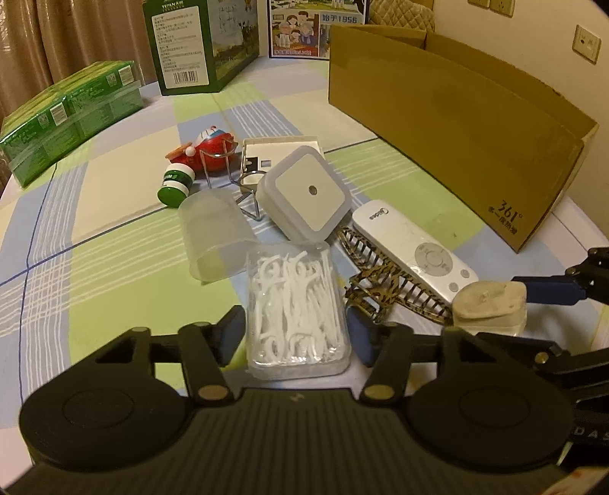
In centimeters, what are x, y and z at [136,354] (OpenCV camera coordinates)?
(-4.9, 3.4, 7.3)

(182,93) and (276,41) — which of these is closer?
(182,93)

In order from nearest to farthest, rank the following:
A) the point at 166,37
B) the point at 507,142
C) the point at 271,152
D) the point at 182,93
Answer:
the point at 507,142 → the point at 271,152 → the point at 166,37 → the point at 182,93

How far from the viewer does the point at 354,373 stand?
0.159 m

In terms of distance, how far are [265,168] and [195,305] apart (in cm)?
16.2

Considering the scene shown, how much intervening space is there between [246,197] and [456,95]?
22.1cm

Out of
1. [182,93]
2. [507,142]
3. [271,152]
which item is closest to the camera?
[507,142]

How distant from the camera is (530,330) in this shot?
0.165 metres

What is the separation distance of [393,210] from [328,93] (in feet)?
0.828

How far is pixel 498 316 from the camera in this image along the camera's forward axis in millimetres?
126

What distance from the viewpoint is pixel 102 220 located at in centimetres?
24.5

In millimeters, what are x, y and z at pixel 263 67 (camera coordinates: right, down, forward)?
(-74, -376, 526)

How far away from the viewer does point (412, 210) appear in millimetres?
251

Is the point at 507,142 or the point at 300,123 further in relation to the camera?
the point at 300,123

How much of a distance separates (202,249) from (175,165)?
0.111 meters

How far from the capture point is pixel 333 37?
30.7 centimetres

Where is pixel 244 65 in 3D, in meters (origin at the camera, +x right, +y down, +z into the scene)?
(-0.114, -0.381, 0.519)

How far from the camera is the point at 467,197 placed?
248 mm

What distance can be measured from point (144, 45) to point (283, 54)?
91.0 centimetres

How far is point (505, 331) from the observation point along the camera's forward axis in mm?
121

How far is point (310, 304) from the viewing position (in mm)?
165

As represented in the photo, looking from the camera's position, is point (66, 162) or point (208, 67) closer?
point (66, 162)

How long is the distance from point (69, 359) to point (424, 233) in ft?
0.983
